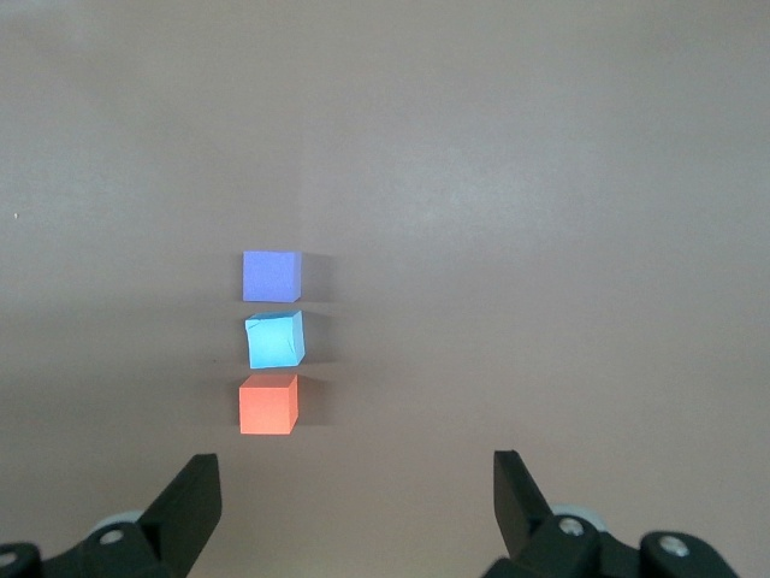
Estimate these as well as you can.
Input: Side of the blue block @ 273,331 with respect to the end effector: left or right?
Output: left
Input: Compute the distance along the gripper's forward axis from the finger tips to the orange block @ 268,394. Answer in inches.
Output: 15.9 inches
Input: How far forward, along the gripper's axis, is the blue block @ 273,331 from the tips of the jaws? Answer in inches.
Output: 15.7 inches
Input: is the orange block @ 268,394 on the gripper's right side
Output: no
